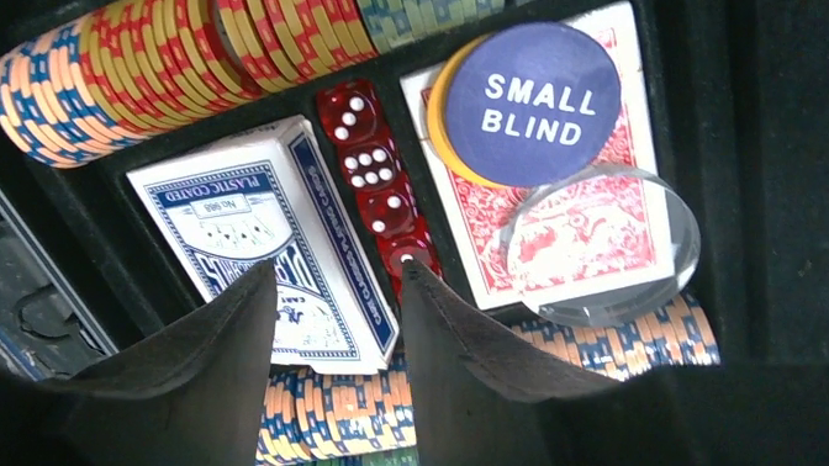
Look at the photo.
Fingertips to the red deck near (628, 59): how far? -> approximately 9.9 centimeters
Say which of the blue card deck near (264, 232) and the chip rows near (191, 59) is closer to the gripper's fingertips. -> the blue card deck
Side offset from my fingertips to the SMALL BLIND button near (533, 102)? -> right 5.5 centimeters
How far does the arm still need to advance before the fingertips are even with the SMALL BLIND button near (533, 102)? -> approximately 3.3 centimeters
